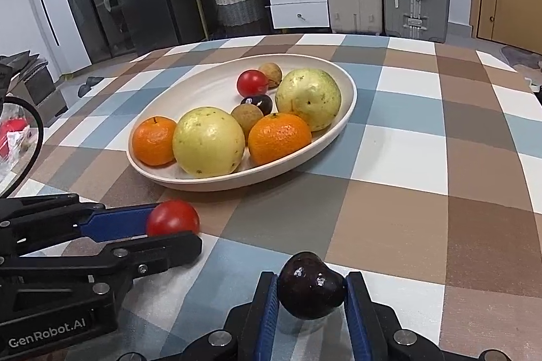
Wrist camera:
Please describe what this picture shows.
Two robotic grippers hold a small red round item and a dark, glossy round item above a checked tablecloth, near a pale oval dish of assorted fruit.

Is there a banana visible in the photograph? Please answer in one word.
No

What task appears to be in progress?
Grippers appear to be moving fruit to or from a dish.

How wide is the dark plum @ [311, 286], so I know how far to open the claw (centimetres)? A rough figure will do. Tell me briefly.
The width of the dark plum @ [311, 286] is 3 centimeters.

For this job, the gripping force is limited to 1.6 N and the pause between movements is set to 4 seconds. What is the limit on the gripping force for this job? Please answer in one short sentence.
The gripping force is limited to 1.6 N.

